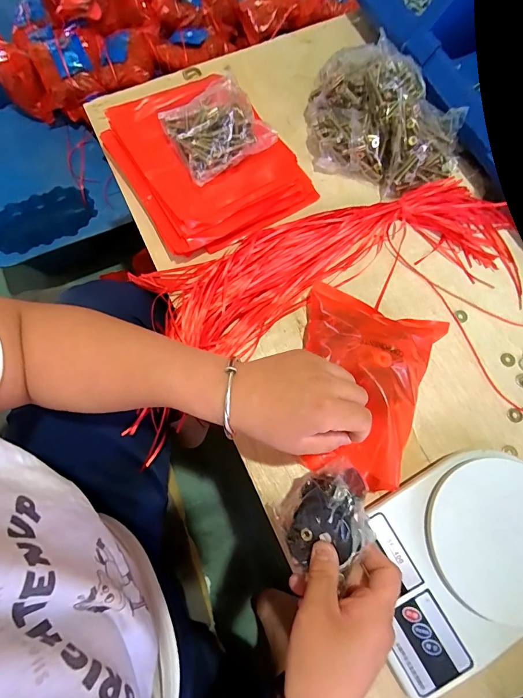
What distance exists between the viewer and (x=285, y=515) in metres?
0.331

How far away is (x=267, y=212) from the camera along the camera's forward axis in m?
0.444

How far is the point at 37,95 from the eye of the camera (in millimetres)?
791

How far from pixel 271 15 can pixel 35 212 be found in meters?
0.682

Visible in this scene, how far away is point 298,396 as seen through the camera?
0.895ft

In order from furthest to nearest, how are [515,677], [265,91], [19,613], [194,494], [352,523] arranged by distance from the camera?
1. [194,494]
2. [265,91]
3. [515,677]
4. [352,523]
5. [19,613]

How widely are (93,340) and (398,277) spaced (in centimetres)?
34.6

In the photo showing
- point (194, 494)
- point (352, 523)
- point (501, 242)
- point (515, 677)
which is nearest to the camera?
point (352, 523)

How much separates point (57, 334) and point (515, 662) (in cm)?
50.5

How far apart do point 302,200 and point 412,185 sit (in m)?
0.141

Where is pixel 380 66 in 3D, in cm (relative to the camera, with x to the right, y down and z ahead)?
(15.0, -35.7, 46.0)

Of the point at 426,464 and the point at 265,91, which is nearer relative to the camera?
the point at 426,464

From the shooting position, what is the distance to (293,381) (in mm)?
279

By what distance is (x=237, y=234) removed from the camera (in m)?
0.446

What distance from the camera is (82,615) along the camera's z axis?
0.232 meters

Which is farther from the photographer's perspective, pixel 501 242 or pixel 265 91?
pixel 265 91

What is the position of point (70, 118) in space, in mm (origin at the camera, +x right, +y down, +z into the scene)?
(-427, -516, 815)

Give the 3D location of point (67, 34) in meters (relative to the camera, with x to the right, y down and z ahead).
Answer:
(-0.419, -0.679, 0.788)

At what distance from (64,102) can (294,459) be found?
89.6 centimetres

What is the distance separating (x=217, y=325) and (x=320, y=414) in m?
0.185

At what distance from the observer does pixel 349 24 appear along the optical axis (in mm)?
538

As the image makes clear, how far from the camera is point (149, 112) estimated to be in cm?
48.6
